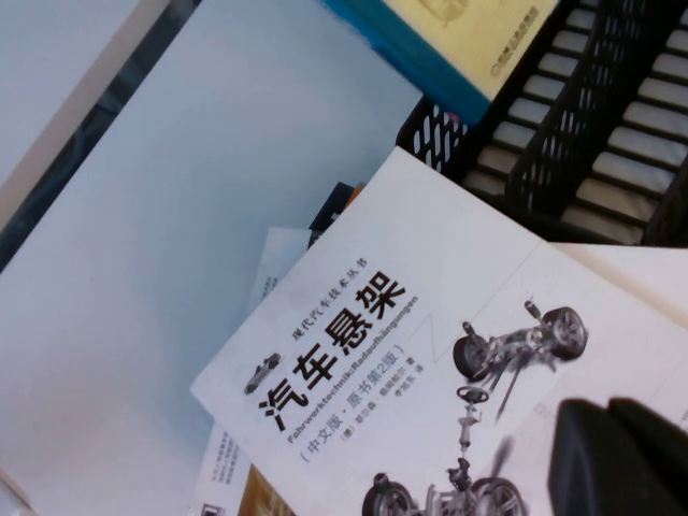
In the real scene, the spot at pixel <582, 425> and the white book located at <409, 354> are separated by 0.229 m, point to point.
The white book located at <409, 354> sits 0.332 m from the camera.
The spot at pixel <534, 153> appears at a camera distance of 0.406 m.
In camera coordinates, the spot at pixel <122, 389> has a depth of 0.538 m.
